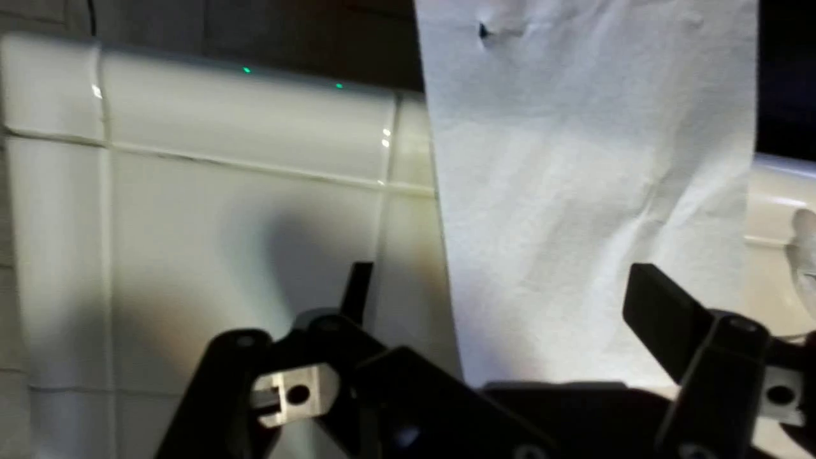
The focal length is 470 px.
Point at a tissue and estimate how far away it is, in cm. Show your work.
Location: (574, 191)
Edge pixels: (438, 193), (746, 193)
Apparent size = 746 - 438 = 308 px
Actual size ≈ 18.7 cm
Distance = focal length * actual size / apparent size = 470 * 18.7 / 308 = 28.5 cm
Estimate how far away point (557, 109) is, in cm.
26.4
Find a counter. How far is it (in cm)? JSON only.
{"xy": [255, 178], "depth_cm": 26.1}
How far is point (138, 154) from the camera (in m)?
0.257
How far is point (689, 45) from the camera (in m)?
0.260
